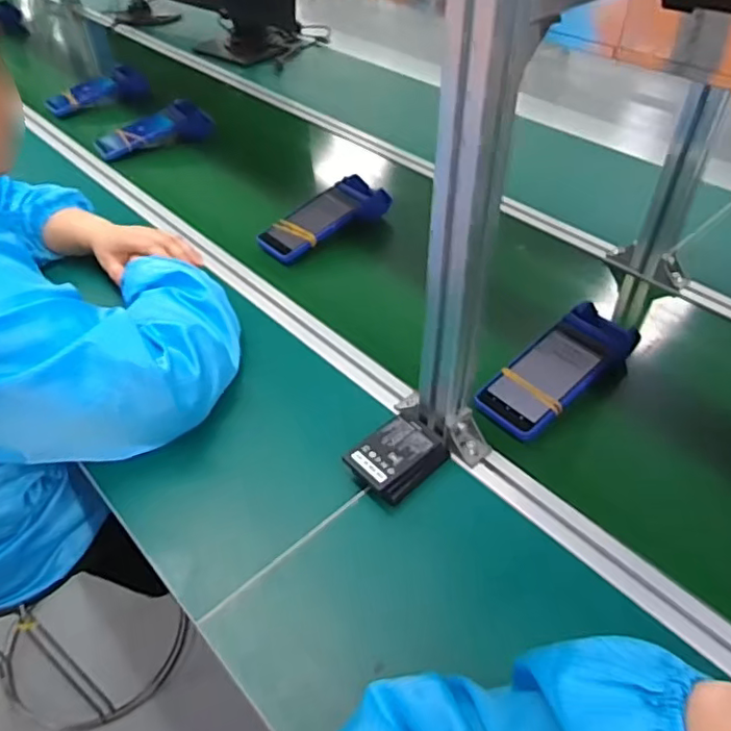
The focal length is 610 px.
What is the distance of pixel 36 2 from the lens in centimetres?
189.0

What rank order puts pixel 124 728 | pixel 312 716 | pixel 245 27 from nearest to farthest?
1. pixel 312 716
2. pixel 124 728
3. pixel 245 27

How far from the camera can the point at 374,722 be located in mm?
379

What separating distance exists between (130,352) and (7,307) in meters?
0.11

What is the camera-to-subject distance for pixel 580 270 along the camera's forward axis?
93.1 cm

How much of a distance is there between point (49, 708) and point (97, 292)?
34.97 inches

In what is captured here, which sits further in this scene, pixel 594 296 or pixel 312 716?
pixel 594 296

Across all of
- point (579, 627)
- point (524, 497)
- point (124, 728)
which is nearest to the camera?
point (579, 627)

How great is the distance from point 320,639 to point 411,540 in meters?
0.12

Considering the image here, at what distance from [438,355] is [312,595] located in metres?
0.25

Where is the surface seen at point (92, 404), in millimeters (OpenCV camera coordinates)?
(-273, 39, 614)

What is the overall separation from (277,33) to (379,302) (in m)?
0.95

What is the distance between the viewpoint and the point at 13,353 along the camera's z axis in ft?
1.91

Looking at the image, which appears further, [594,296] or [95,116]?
[95,116]

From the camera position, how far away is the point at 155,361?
626 millimetres

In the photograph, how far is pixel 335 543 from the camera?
0.59 meters

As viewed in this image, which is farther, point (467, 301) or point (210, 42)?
point (210, 42)

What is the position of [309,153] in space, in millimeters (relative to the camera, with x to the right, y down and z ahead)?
(-153, -581, 1684)

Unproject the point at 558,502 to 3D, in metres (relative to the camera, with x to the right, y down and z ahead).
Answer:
(0.196, 0.139, 0.621)

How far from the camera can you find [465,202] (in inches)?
18.48

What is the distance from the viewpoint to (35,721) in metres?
1.22

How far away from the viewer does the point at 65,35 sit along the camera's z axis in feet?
6.57

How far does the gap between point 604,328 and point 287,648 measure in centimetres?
51.2
